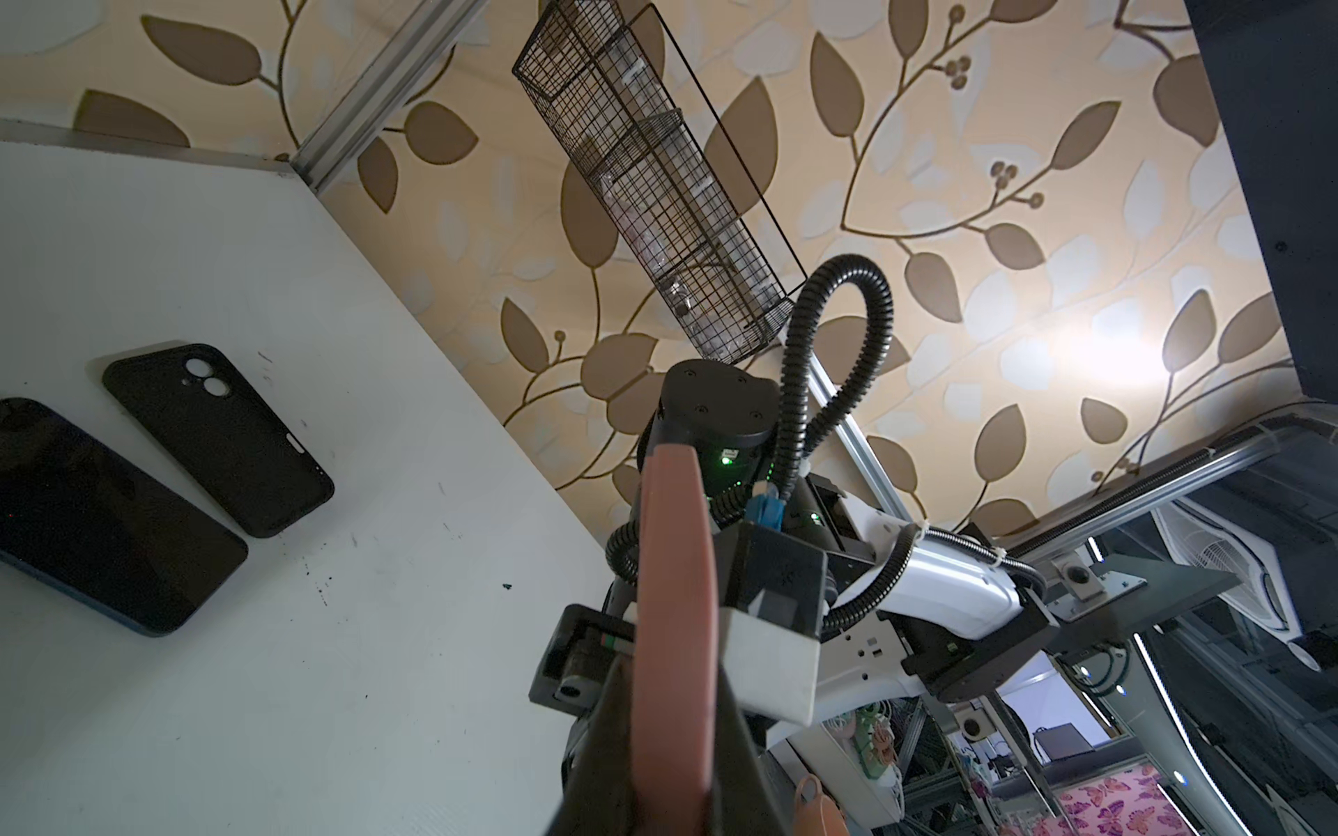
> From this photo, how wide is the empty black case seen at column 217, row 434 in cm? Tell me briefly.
The empty black case seen at column 217, row 434: about 7.8 cm.
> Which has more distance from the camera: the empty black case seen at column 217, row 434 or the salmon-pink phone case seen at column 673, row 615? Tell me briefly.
The empty black case, it's more distant.
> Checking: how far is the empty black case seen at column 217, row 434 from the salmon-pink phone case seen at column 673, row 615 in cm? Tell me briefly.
Somewhere around 45.2 cm.
